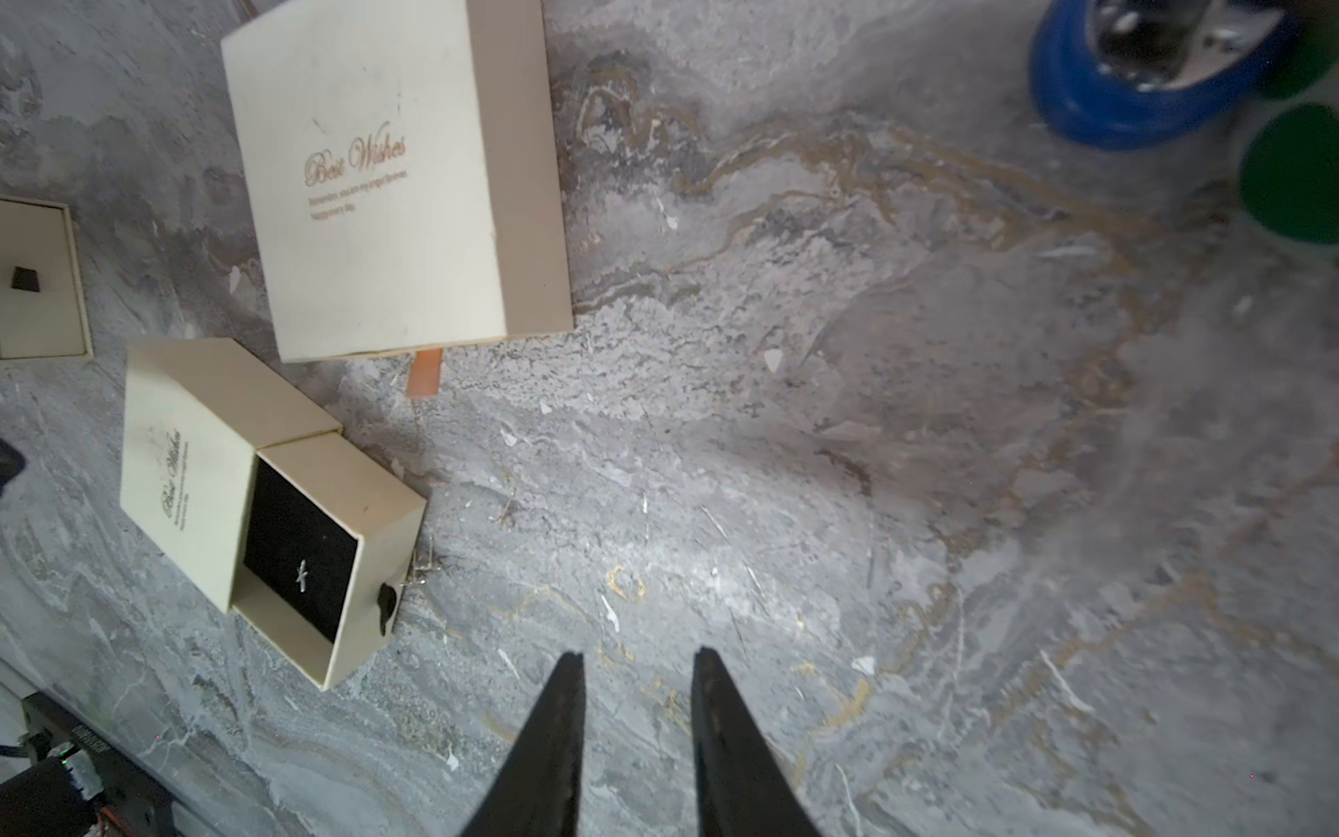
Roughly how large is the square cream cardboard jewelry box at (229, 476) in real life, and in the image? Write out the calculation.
True size: about 14.8 cm
Endpoints: (125, 394), (396, 607)
Size in the image = sqrt((396 - 125)^2 + (607 - 394)^2) = 345 px
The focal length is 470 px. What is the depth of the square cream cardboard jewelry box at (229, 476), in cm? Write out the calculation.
Distance = focal length * true size / size in the image = 470 * 14.8 / 345 = 20.2 cm
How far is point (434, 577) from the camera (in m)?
0.199
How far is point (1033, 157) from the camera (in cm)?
10.6
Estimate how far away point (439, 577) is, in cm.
19.8
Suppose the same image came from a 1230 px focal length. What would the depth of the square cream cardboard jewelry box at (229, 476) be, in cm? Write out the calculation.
Distance = focal length * true size / size in the image = 1230 * 14.8 / 345 = 52.8 cm
